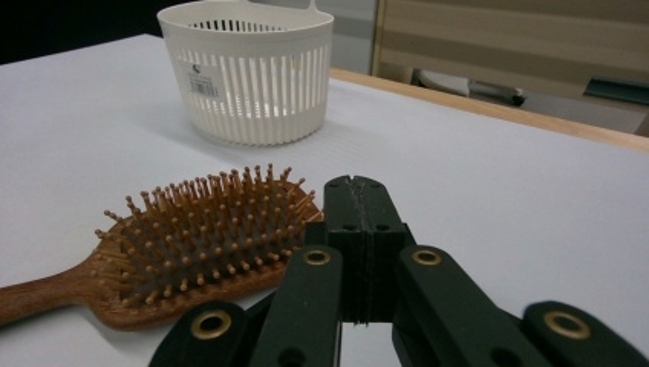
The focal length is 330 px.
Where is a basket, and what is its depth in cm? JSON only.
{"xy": [248, 49], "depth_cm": 24.6}
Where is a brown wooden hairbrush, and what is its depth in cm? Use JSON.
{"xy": [201, 248], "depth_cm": 16.6}
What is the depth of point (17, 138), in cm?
31.0
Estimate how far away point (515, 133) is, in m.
0.335
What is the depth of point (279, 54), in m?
0.253
